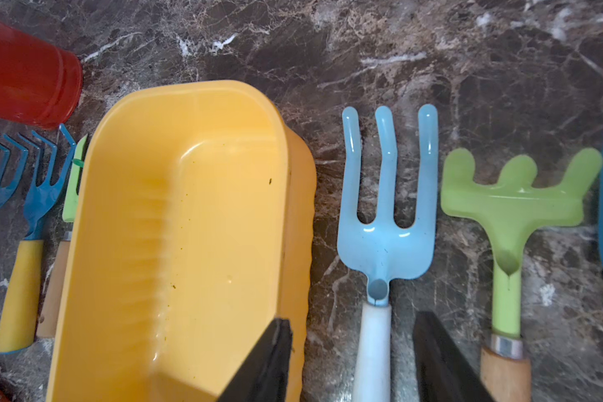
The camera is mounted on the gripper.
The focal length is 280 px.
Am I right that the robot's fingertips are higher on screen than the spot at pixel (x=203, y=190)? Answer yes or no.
No.
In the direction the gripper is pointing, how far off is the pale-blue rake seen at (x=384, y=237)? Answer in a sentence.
The fingertips would draw level with the pale-blue rake seen at (x=384, y=237) after a forward move of 8.2 centimeters.
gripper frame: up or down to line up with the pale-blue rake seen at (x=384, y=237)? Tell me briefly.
Move down.
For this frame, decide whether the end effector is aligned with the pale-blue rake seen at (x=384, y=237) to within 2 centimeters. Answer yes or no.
No.
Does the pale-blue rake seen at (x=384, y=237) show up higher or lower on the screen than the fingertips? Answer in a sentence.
In the image, the pale-blue rake seen at (x=384, y=237) appears higher than the fingertips.
